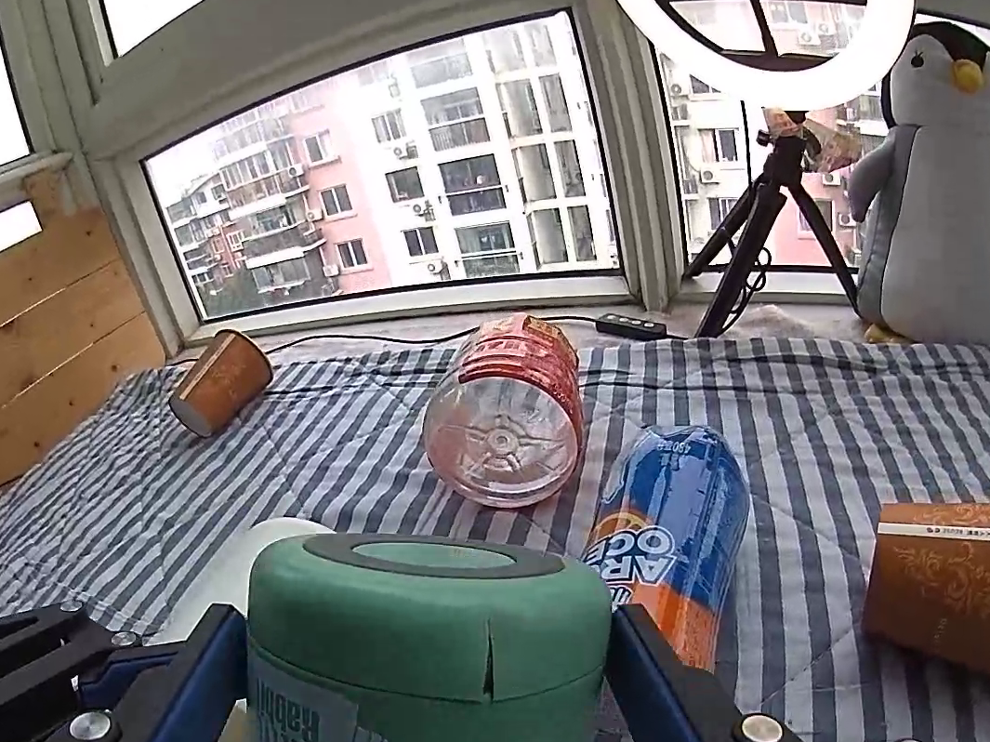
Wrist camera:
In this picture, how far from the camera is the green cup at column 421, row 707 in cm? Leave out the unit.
8.2
